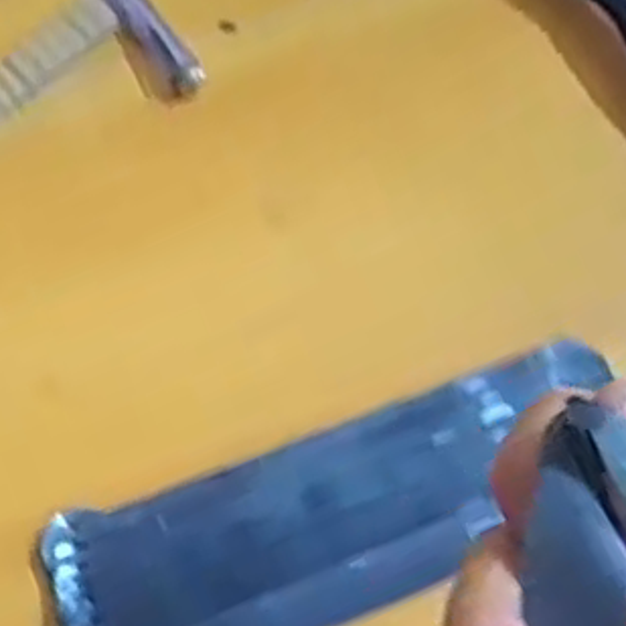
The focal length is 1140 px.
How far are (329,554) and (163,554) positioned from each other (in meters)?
0.054

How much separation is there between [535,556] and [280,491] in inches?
6.91

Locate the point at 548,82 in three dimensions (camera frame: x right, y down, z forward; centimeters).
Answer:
(8.9, -8.9, 46.1)

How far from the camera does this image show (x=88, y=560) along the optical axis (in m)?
0.367

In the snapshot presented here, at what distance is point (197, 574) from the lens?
1.211 ft

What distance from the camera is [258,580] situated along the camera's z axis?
0.371 m

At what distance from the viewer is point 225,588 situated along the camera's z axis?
369mm

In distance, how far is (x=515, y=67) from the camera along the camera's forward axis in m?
0.467

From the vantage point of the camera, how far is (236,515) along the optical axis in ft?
1.238

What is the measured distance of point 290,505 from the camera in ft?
1.243

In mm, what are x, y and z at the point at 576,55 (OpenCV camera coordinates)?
(99, -98, 457)

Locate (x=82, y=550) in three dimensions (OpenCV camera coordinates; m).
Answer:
(-0.076, 0.079, 0.370)

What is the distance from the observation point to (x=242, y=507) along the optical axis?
37.9cm

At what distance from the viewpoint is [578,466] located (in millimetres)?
215
